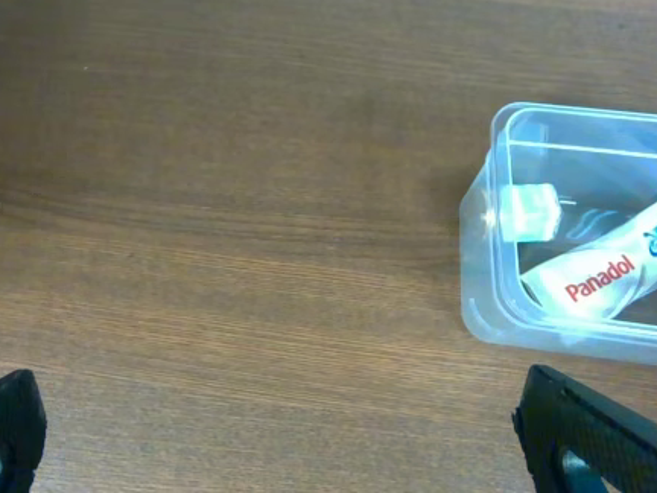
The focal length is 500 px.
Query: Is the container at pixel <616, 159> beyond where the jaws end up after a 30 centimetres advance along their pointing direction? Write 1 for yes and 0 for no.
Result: 0
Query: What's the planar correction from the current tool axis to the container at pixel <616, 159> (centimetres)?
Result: right: 21.3 / down: 3.1
